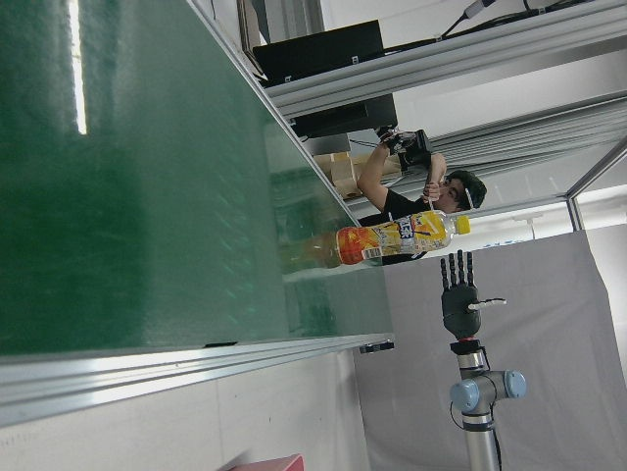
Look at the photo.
**How far does the spot at (105, 162) lie from the point of view of this shot? Use a full sentence.**
The estimated depth of the spot at (105, 162) from the camera is 19.8 cm.

**How far does the spot at (411, 56) lie from the point of view of this shot? Use a full sentence.**
The estimated depth of the spot at (411, 56) from the camera is 69.8 cm.

**How far does the spot at (20, 389) lie from the point of view of this shot? Use a full sentence.**
The estimated depth of the spot at (20, 389) from the camera is 14.5 cm.

**How far does the spot at (574, 275) lie from the point of view of this shot? Use a full sentence.**
The estimated depth of the spot at (574, 275) from the camera is 165.9 cm.

**How far does the spot at (39, 235) lie from the point of view of this shot? Use a full sentence.**
The estimated depth of the spot at (39, 235) from the camera is 15.8 cm.

**How far does the spot at (102, 257) lie from the point of view of this shot? Use a full sentence.**
The estimated depth of the spot at (102, 257) from the camera is 18.6 cm.

**What is the distance between the camera and the spot at (532, 326)? Use a full sentence.**
The distance between the lens and the spot at (532, 326) is 165.4 cm.

